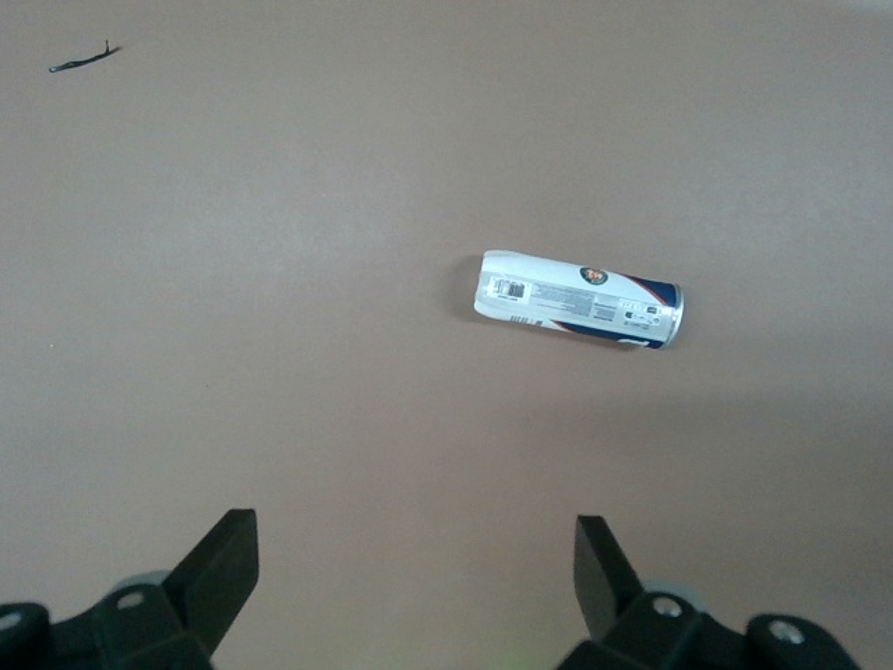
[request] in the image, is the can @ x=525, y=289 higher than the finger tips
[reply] yes
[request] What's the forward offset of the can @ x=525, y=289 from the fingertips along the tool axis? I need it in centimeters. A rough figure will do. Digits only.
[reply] 41
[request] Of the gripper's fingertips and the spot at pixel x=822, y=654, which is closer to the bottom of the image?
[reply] the spot at pixel x=822, y=654
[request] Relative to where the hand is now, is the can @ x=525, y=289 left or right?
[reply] right
